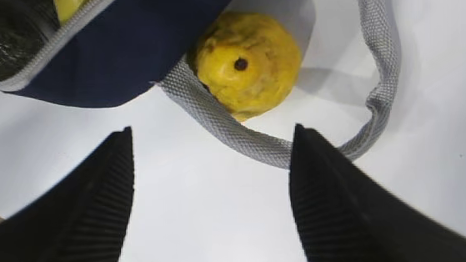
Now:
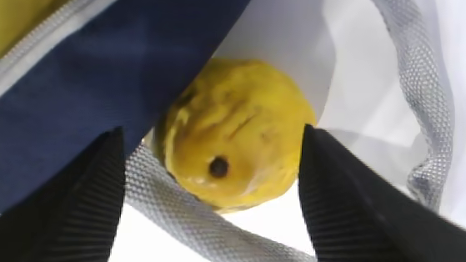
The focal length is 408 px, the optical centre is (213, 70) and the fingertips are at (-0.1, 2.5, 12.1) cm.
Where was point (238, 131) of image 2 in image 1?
[252, 47]
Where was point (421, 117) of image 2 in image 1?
[376, 54]
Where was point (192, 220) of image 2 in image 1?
[215, 114]
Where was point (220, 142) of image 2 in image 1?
[241, 49]
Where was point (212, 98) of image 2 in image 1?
[231, 30]
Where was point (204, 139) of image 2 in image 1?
[230, 47]
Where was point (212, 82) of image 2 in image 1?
[229, 22]
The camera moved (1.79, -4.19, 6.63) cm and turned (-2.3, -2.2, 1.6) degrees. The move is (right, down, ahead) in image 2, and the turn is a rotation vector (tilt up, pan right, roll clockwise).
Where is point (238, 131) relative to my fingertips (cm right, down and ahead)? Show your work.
Same point in image 1: (252, 47)
Lens distortion: small
With the camera's turn undone = (252, 47) rotated by (2.3, 2.2, -1.6) degrees = (267, 29)
Parallax in y = 29 − 131 = -102 px
Pixels from centre = 29 − 70 = -41 px
Depth = (focal length × move down − pixels from centre × move ahead) ÷ parallax = (408 × (-4.19) − (-41) × 6.63) ÷ (-102) = (-1709.52 − (-271.83)) ÷ (-102) = -1437.69 ÷ (-102) = 14.1 cm
Right of the camera = (x − centre x) × depth ÷ focal length = (238 − 213) × 14.1 ÷ 408 = 0.9 cm
Down from the camera = (y − centre y) × depth ÷ focal length = (131 − 70) × 14.1 ÷ 408 = 2.1 cm
Offset = (right, down, depth) − fingertips = (0.9, 2.1, 14.1) − (-0.1, 2.5, 12.1) = (1.0, -0.4, 2.0) cm
Between the fingers? no
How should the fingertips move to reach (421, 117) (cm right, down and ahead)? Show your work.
Same point in image 1: (376, 54)
Lens distortion: small
With the camera's turn undone = (376, 54) rotated by (2.3, 2.2, -1.6) degrees = (394, 32)
Parallax in y = 32 − 117 = -85 px
Pixels from centre = 32 − 70 = -38 px
Depth = (focal length × move down − pixels from centre × move ahead) ÷ parallax = (408 × (-4.19) − (-38) × 6.63) ÷ (-85) = (-1709.52 − (-251.94)) ÷ (-85) = -1457.58 ÷ (-85) = 17.1 cm
Right of the camera = (x − centre x) × depth ÷ focal length = (421 − 213) × 17.1 ÷ 408 = 8.7 cm
Down from the camera = (y − centre y) × depth ÷ focal length = (117 − 70) × 17.1 ÷ 408 = 2.0 cm
Offset = (right, down, depth) − fingertips = (8.7, 2.0, 17.1) − (-0.1, 2.5, 12.1) = (8.8, -0.5, 5.0) cm
Between the fingers? no
